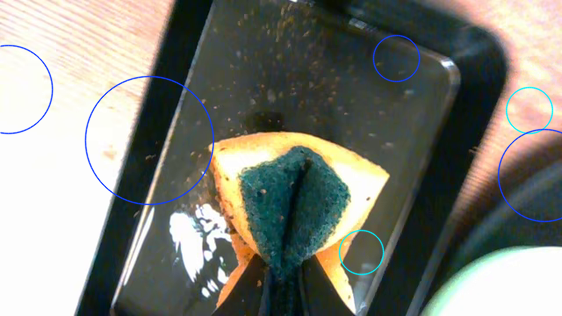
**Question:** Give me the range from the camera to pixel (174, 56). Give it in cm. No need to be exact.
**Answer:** roughly 16 centimeters

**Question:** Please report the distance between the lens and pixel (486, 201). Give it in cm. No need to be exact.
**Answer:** roughly 21 centimeters

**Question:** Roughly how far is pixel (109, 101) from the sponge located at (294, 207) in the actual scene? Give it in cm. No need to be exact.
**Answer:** roughly 17 centimeters

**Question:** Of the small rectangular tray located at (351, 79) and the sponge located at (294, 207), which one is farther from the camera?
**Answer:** the small rectangular tray

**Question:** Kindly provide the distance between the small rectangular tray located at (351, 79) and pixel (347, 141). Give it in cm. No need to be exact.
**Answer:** roughly 4 centimeters

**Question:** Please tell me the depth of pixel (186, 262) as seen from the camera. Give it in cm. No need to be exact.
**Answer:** roughly 20 centimeters

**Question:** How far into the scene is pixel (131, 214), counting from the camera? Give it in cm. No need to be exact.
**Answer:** roughly 18 centimeters

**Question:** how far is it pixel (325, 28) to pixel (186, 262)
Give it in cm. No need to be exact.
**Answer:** roughly 19 centimeters

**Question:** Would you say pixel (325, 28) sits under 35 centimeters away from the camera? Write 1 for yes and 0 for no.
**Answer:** 1

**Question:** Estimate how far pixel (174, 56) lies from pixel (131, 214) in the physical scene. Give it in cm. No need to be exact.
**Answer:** roughly 10 centimeters

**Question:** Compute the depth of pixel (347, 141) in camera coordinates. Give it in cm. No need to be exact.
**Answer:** roughly 20 centimeters

